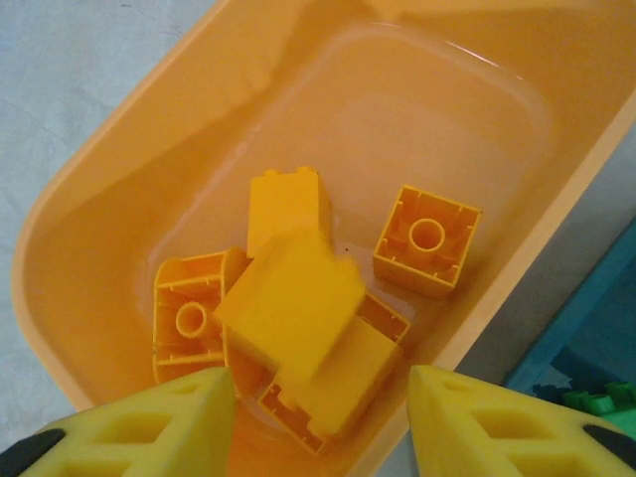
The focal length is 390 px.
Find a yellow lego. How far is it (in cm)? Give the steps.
Position in the image: (422, 247)
Edge pixels: (384, 228), (465, 257)
Apparent size = √((465 − 384)² + (257 − 228)²) = 86 px
True size ≈ 3.1 cm
Distance from the camera = focal length × true size ÷ apparent size = 390 × 3.1 ÷ 86 = 14.1 cm
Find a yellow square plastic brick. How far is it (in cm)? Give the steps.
Position in the image: (294, 300)
Edge pixels: (247, 269), (341, 333)
Apparent size = √((341 − 247)² + (333 − 269)²) = 114 px
True size ≈ 4.2 cm
Distance from the camera = focal length × true size ÷ apparent size = 390 × 4.2 ÷ 114 = 14.4 cm
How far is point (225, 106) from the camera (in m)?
0.201
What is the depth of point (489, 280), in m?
0.124
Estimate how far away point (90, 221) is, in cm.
17.5
